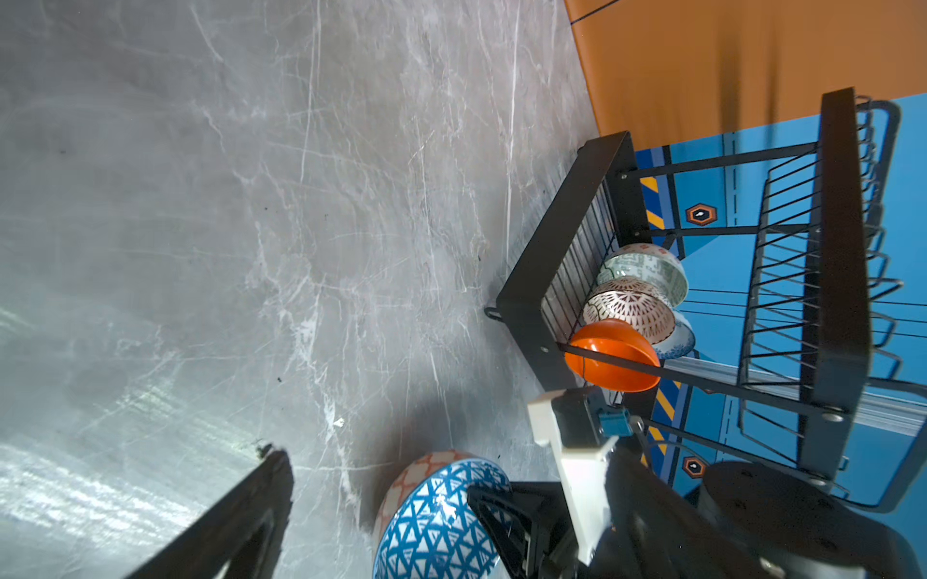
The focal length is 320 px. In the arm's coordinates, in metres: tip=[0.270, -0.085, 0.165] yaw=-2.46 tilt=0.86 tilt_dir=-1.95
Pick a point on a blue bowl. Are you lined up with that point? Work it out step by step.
Blue bowl: at (436, 541)
Spot straight below the gripper: (272, 356)
Error right in the picture ≈ 0.094 m
Error up in the picture ≈ -0.147 m
Picture right, in the arm's axes = (cos(yaw), sin(yaw)) = (cos(-2.46), sin(-2.46)) = (-0.777, -0.630)
Picture up, in the arm's axes = (-sin(yaw), cos(yaw)) = (0.630, -0.777)
Move = error right · picture right + error up · picture up = 0.094 · (-0.777, -0.630) + (-0.147) · (0.630, -0.777) = (-0.166, 0.055) m
Goal = tip + move = (0.270, -0.085) + (-0.166, 0.055) = (0.104, -0.030) m
Distance to move = √((-0.166)² + 0.055²) = 0.175 m
Lined up (within 0.02 m)? 0.175 ≥ 0.02, so no
